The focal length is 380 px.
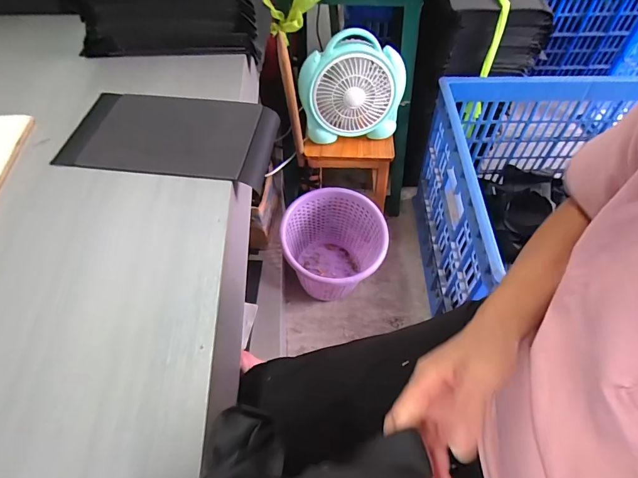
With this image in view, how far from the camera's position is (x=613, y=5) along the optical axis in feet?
4.415

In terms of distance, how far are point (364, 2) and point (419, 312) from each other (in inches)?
32.45

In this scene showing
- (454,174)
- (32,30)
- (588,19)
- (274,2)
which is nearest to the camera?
(32,30)

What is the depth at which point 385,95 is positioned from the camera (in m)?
0.872

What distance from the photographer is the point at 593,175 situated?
34.2 cm

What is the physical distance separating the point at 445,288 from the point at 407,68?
1.845 ft

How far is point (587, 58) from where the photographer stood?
1.498 metres

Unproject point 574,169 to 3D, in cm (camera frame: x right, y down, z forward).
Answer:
(25.8, -7.1, 37.7)

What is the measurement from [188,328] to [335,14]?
3.670 ft

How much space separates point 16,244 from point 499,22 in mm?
1065

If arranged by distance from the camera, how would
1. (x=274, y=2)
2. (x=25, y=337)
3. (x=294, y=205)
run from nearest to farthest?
1. (x=25, y=337)
2. (x=274, y=2)
3. (x=294, y=205)

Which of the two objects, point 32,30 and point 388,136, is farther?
point 388,136

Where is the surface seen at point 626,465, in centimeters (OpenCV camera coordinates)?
(18.2, 13.5, 22.0)

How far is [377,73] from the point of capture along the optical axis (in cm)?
84.5

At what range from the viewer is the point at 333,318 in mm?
1139

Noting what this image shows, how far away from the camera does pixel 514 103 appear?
3.380 feet

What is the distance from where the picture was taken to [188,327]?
15.03 inches

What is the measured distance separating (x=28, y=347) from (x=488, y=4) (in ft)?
3.551

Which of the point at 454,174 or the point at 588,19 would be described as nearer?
the point at 454,174

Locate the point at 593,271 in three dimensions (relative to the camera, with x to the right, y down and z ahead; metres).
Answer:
(0.197, 0.024, 0.268)

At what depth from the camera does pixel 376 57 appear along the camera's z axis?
812mm

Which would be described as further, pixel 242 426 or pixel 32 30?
pixel 32 30

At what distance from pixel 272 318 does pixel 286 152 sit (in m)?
0.539
